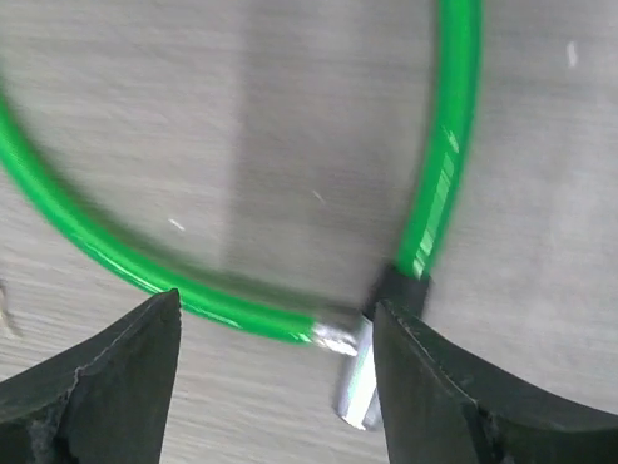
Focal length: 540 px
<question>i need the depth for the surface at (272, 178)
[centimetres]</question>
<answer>20.0</answer>
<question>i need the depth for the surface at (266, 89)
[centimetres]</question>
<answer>19.3</answer>
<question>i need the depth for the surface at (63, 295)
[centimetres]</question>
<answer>22.5</answer>
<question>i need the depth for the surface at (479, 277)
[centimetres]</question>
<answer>19.7</answer>
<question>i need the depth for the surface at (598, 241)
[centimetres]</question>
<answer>18.8</answer>
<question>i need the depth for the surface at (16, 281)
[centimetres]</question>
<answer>22.8</answer>
